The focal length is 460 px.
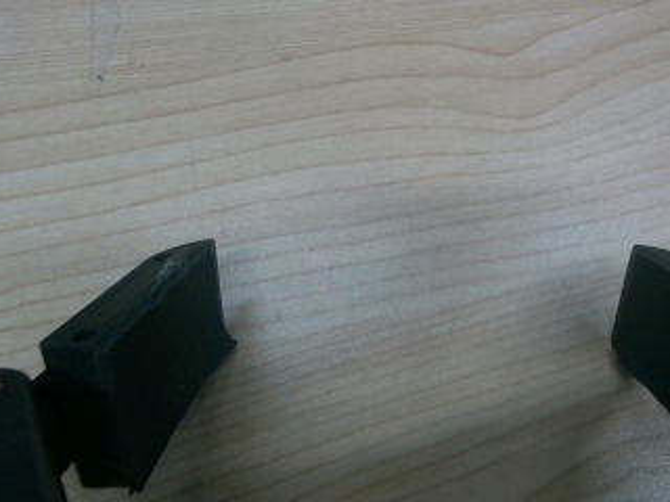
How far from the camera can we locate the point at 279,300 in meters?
0.107

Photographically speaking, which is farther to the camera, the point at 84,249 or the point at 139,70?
the point at 139,70

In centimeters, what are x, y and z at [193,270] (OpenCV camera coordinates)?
(-2.4, 0.3, 8.0)

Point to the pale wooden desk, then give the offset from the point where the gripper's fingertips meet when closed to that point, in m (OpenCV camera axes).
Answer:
[373,126], offset (-0.009, -0.042, 0.014)

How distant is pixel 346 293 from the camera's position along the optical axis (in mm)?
106

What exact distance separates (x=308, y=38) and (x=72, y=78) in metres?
0.071

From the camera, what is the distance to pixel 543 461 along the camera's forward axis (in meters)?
0.087

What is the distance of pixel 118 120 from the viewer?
134mm

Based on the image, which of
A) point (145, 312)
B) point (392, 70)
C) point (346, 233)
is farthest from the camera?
point (392, 70)

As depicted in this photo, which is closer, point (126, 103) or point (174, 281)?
point (174, 281)

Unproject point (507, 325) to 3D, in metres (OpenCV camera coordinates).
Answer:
(0.039, 0.017, 0.099)

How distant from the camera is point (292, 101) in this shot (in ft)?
0.434

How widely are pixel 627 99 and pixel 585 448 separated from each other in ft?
0.322

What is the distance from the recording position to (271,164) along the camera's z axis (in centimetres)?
12.3

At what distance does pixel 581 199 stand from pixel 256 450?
0.318 ft

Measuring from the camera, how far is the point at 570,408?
0.297ft

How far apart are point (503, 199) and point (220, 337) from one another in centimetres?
7.6

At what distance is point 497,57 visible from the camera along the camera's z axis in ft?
0.440
